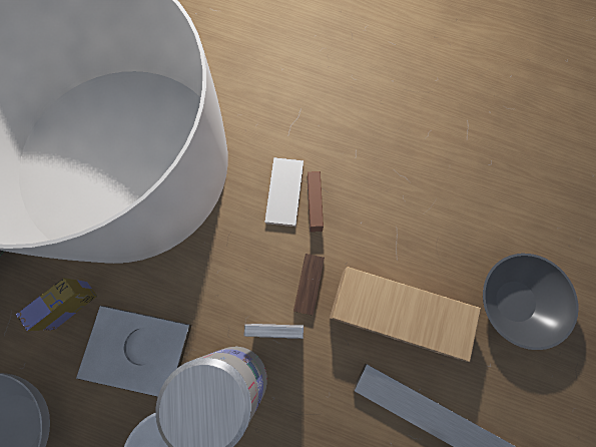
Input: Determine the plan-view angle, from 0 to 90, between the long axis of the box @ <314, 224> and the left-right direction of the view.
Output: 88 deg
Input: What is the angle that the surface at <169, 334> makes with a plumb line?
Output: 90 deg
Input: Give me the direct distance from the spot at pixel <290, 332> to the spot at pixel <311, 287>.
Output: 0.08 meters
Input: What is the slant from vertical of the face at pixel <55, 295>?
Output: 90 deg
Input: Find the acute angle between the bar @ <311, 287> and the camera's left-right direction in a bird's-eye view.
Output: 78 deg
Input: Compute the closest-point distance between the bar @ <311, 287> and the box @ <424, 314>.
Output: 0.02 meters
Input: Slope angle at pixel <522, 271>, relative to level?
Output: 41 deg
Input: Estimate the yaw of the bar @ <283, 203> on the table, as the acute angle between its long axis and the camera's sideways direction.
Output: 83 deg
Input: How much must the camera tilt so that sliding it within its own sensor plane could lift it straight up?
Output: 75 deg
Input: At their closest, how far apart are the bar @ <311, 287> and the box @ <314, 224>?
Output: 0.03 meters
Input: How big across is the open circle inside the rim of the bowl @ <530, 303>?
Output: 0.09 meters
